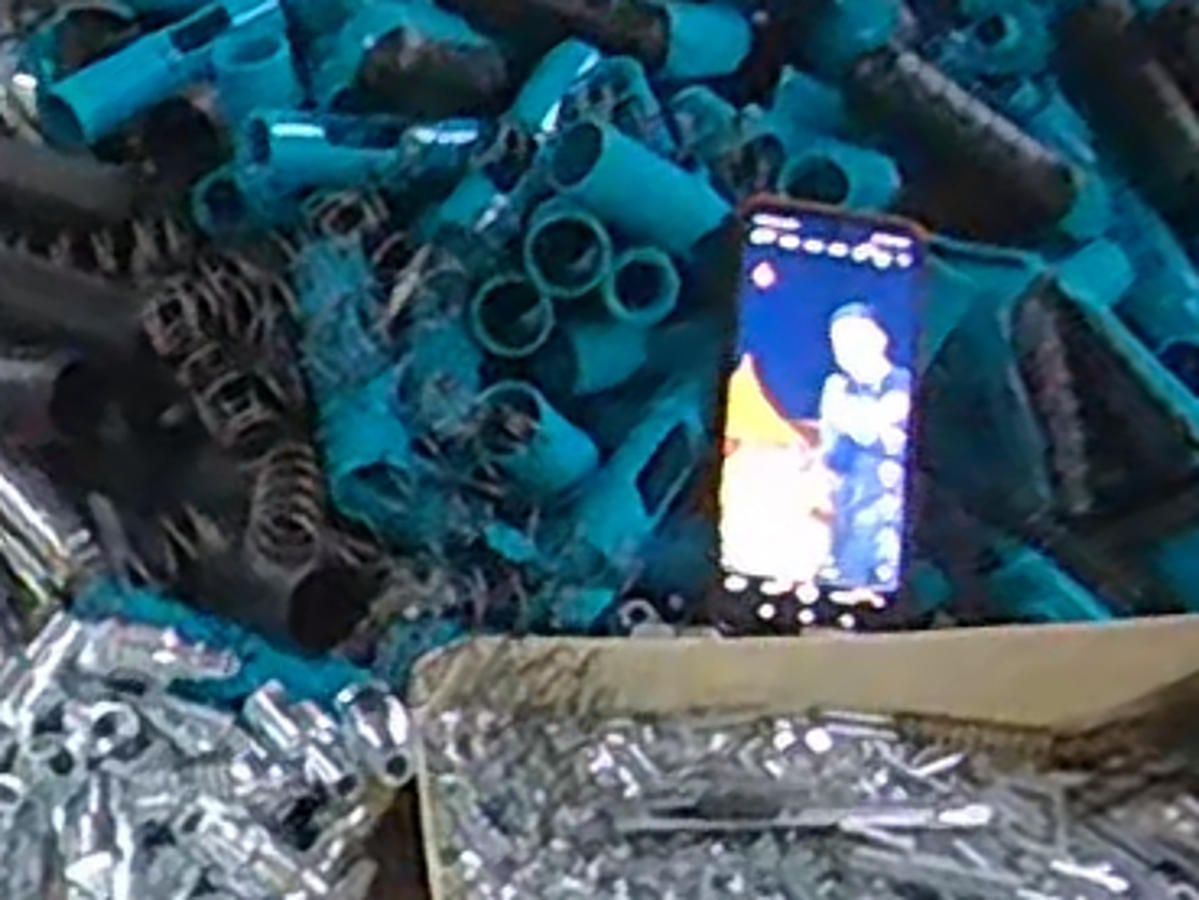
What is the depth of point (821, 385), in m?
0.695
